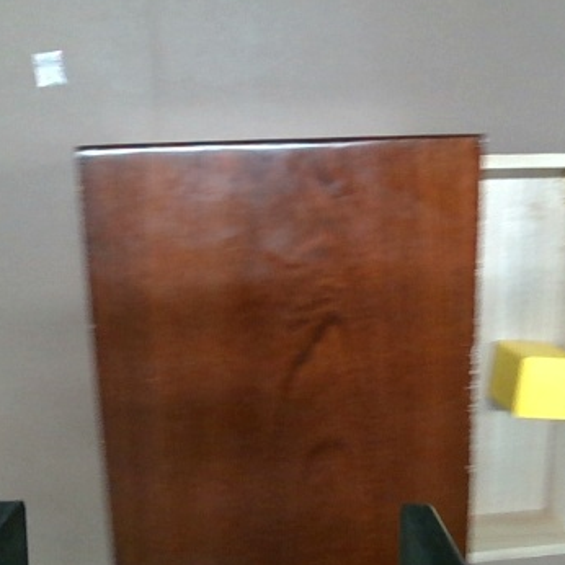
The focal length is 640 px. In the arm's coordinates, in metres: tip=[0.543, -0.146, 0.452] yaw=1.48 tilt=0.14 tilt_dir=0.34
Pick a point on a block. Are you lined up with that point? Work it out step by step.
Block: pixel (538, 378)
Where the gripper would land: (215, 294)
Error right in the image: about 0.240 m
Error up in the image: about -0.083 m
Image right, in the arm's axes = (cos(yaw), sin(yaw)) = (cos(1.48), sin(1.48)) = (0.091, 0.996)
Image up, in the arm's axes = (-sin(yaw), cos(yaw)) = (-0.996, 0.091)
Move = error right * image right + error up * image up = 0.240 * (0.091, 0.996) + (-0.083) * (-0.996, 0.091) = (0.105, 0.231) m
Target = tip + move = (0.543, -0.146) + (0.105, 0.231) = (0.648, 0.085) m
Length of the move = sqrt(0.105^2 + 0.231^2) = 0.254 m
Lined up (within 0.02 m)? 0.254 >= 0.02, so no
